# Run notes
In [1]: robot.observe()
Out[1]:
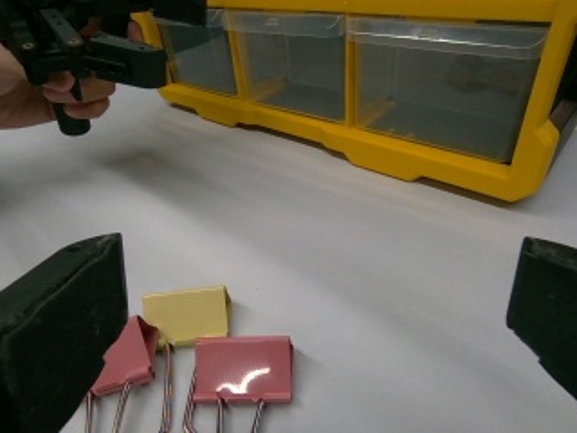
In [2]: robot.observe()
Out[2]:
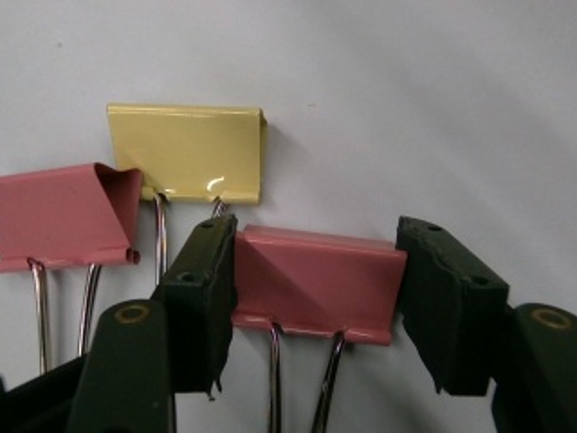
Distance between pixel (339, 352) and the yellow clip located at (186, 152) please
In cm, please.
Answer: 6.7 cm
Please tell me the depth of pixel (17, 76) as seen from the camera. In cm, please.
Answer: 12.9 cm
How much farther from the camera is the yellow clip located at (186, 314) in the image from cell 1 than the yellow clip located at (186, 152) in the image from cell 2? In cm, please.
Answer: 8.3 cm
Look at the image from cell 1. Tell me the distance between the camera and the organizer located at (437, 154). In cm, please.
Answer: 26.5 cm
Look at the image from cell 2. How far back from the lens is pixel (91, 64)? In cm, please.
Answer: 12.9 cm
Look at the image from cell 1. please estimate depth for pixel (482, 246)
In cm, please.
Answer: 22.5 cm
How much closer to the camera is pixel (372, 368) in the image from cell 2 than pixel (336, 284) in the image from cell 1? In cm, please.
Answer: 10.9 cm
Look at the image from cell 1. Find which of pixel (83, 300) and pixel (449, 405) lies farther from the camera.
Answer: Pixel (449, 405)
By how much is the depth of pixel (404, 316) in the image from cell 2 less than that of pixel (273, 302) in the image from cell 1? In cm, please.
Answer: 12.1 cm
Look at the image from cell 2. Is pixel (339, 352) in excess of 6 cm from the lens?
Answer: Yep
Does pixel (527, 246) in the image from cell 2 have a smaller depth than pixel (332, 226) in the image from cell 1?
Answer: Yep
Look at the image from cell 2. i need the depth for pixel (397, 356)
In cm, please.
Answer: 10.4 cm
